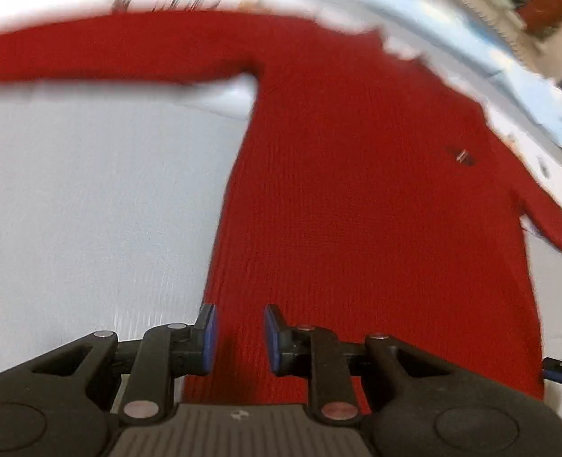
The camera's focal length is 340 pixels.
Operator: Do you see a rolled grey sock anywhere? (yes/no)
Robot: no
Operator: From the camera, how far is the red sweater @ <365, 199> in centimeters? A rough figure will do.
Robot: 31
